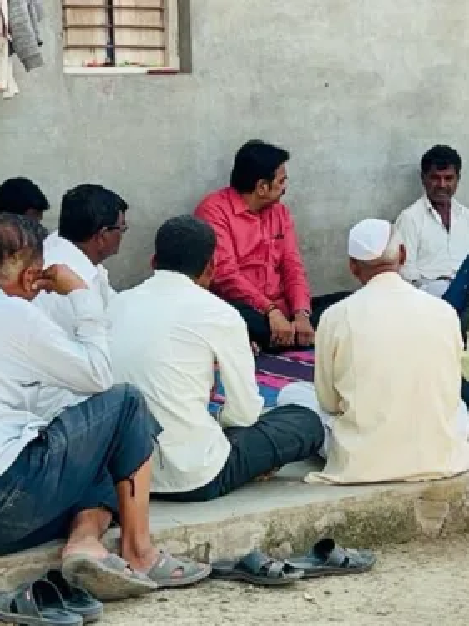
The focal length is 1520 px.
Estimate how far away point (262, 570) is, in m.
4.895
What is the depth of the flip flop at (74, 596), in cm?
451.6
